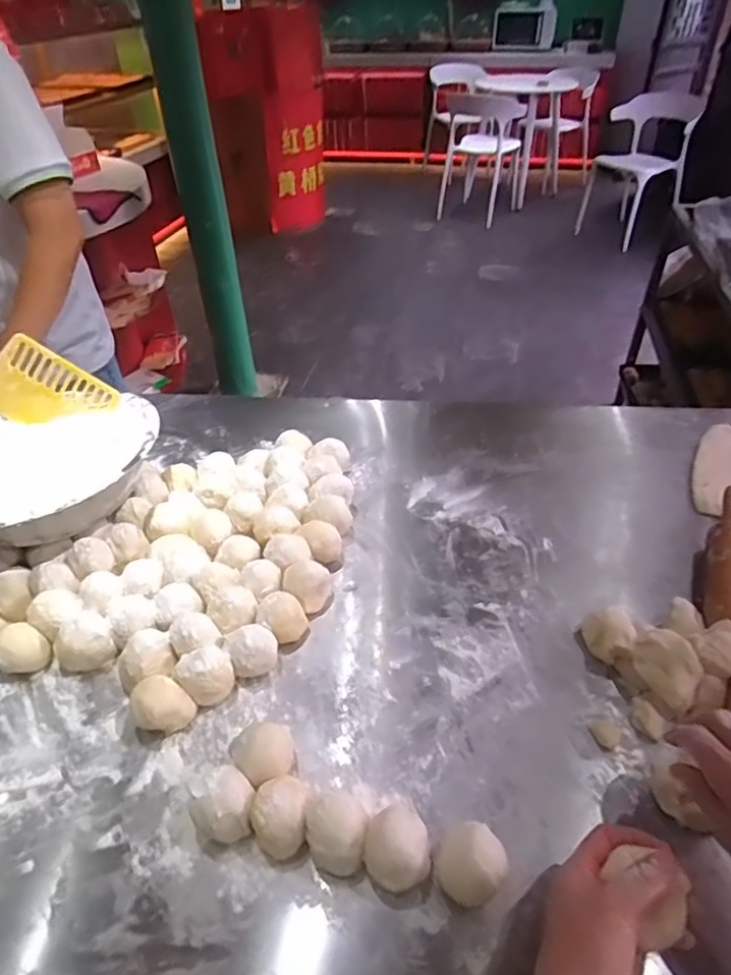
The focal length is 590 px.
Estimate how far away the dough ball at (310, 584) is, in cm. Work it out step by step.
Opposite edges: (287, 567), (326, 607)
Physical size ≈ 6.4 cm
Size in pixels = sqrt((326 - 287)^2 + (607 - 567)^2) = 56 px
Distance from the camera = focal length * physical size / size in pixels = 590 * 6.4 / 56 = 67.4 cm
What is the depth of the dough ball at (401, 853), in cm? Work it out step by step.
Opposite edges: (396, 801), (396, 894)
Physical size ≈ 7.4 cm
Size in pixels = 894 - 801 = 93 px
Distance from the camera = focal length * physical size / size in pixels = 590 * 7.4 / 93 = 46.9 cm
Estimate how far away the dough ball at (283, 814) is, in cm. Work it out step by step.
Opposite edges: (288, 775), (279, 862)
Physical size ≈ 7.2 cm
Size in pixels = sqrt((288 - 279)^2 + (862 - 775)^2) = 87 px
Distance from the camera = focal length * physical size / size in pixels = 590 * 7.2 / 87 = 48.8 cm
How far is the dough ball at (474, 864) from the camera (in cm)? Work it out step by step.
Opposite edges: (470, 820), (470, 908)
Physical size ≈ 6.8 cm
Size in pixels = 908 - 820 = 88 px
Distance from the camera = focal length * physical size / size in pixels = 590 * 6.8 / 88 = 45.6 cm
